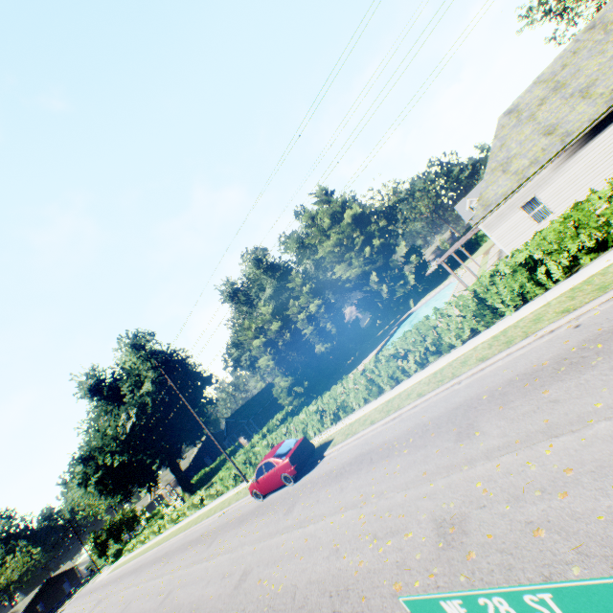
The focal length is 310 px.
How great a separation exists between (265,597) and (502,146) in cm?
2552

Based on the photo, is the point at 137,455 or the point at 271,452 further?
the point at 137,455

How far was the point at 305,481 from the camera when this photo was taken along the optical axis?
13.5 m

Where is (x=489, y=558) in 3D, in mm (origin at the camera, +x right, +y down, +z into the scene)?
(2564, 3529, 4285)

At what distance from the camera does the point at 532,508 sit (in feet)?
14.6

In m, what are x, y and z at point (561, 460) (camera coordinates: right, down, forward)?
(3.97, 2.39, 4.76)

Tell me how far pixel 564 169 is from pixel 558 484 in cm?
1877

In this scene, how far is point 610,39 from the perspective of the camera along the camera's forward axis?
53.6 ft

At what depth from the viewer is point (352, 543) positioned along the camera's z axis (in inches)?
274

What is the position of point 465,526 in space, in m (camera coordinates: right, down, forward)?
(2.63, 3.63, 5.05)

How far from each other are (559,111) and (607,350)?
1818cm

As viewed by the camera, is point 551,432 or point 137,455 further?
point 137,455

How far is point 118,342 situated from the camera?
122ft

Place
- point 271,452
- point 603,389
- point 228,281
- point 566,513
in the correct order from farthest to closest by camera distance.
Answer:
point 228,281 → point 271,452 → point 603,389 → point 566,513

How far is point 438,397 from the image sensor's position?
10.5 meters

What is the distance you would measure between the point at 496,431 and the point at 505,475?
4.48 feet

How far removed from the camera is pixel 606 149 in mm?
15555

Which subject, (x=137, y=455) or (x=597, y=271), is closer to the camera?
(x=597, y=271)

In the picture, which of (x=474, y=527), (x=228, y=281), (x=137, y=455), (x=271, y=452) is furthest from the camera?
(x=228, y=281)

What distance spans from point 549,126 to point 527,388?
18.1 m

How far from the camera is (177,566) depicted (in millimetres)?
17656

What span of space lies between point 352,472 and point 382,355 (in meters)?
6.48

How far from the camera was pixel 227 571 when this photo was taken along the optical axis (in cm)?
1127
